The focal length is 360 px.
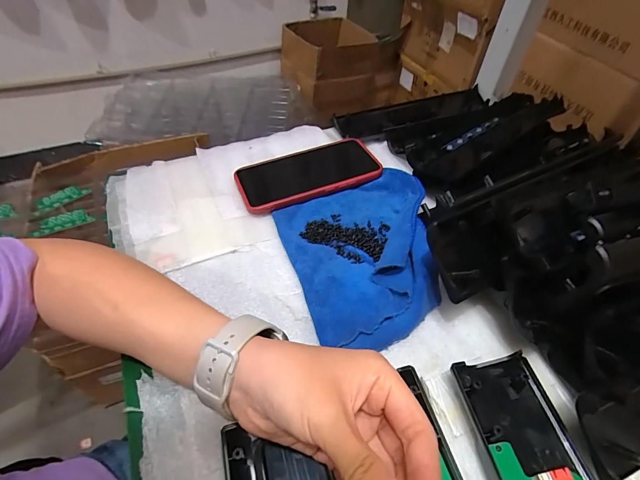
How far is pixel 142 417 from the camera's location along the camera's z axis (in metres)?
0.26

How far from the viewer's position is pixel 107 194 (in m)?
0.41

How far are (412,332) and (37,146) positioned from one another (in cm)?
168.9

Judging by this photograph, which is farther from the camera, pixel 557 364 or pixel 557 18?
pixel 557 18

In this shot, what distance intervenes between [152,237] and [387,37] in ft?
4.90

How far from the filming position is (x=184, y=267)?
13.53 inches

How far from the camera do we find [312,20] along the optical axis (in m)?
1.50

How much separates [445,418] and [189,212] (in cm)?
31.4

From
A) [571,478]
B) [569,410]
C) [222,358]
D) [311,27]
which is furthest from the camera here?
[311,27]

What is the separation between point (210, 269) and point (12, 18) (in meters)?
1.37

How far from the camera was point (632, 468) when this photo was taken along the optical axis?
9.57 inches

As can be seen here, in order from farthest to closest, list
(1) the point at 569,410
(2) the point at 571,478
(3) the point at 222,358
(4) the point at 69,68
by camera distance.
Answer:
(4) the point at 69,68, (1) the point at 569,410, (2) the point at 571,478, (3) the point at 222,358

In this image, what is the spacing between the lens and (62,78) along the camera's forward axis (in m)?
1.32

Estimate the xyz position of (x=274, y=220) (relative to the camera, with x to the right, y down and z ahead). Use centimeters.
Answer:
(-4.9, -2.1, 38.4)

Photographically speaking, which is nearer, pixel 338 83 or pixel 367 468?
pixel 367 468

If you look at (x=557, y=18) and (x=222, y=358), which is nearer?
(x=222, y=358)

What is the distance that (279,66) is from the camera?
1553mm

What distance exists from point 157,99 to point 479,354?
147.3cm

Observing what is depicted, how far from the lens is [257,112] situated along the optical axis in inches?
53.20

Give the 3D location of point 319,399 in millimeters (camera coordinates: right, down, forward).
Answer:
(0, 81, 182)

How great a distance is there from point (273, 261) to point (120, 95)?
55.85 inches

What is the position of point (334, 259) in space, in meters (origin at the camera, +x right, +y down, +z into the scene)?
(0.014, 0.019, 0.353)

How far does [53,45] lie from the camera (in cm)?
123.9
